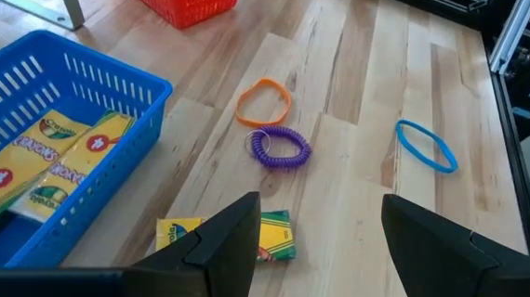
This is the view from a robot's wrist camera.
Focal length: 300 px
1. Is it a move to the right to line the TCP up with the yellow rectangular crayon box at pixel (37, 204)? Answer in JSON.
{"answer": false}
2. Distance the end effector must still advance to draw even with the yellow cardboard crayon box at pixel (277, 244) (millimetres)? Answer in JSON.
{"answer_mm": 87}
3. Along the approach direction, how far must the gripper still advance to reach the yellow rectangular crayon box at pixel (37, 204) (millimetres)? Answer in JSON.
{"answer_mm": 71}
4. Based on the hand-eye camera, up or down to aim at the yellow cardboard crayon box at pixel (277, 244)? Answer in JSON.
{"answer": "down"}
